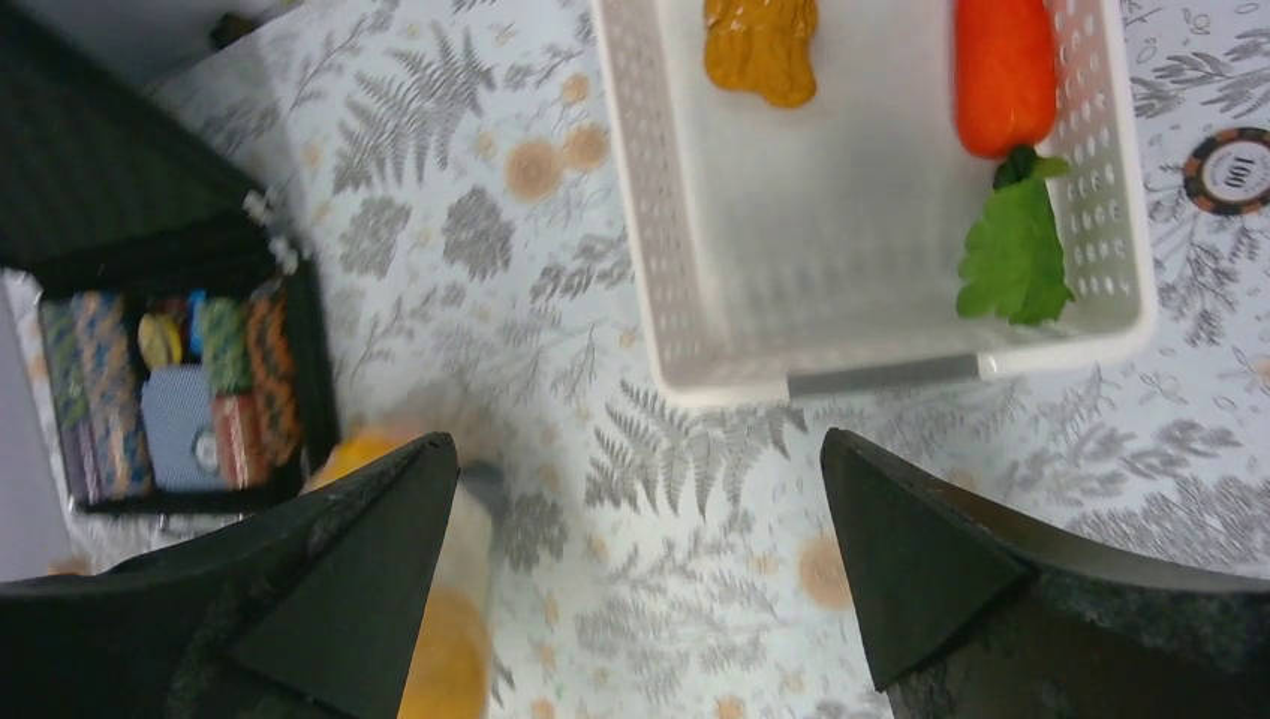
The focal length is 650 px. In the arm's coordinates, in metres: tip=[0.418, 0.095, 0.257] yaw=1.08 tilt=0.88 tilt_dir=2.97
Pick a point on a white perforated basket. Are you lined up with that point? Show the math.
White perforated basket: at (804, 208)
Where the gripper would land, going straight down: (765, 386)
Offset right in the image ≈ 0.009 m
Offset up in the image ≈ 0.094 m
Image right, in the arm's axes = (cos(yaw), sin(yaw)) = (cos(1.08), sin(1.08)) = (0.471, 0.882)
Image up, in the arm's axes = (-sin(yaw), cos(yaw)) = (-0.882, 0.471)
Move = offset right × image right + offset up × image up = 0.009 × (0.471, 0.882) + 0.094 × (-0.882, 0.471) = (-0.079, 0.052) m
Target = tip + move = (0.418, 0.095) + (-0.079, 0.052) = (0.339, 0.147) m
Length of the move = √((-0.079)² + 0.052²) = 0.095 m
Lined up (within 0.02 m)? 0.095 ≥ 0.02, so no
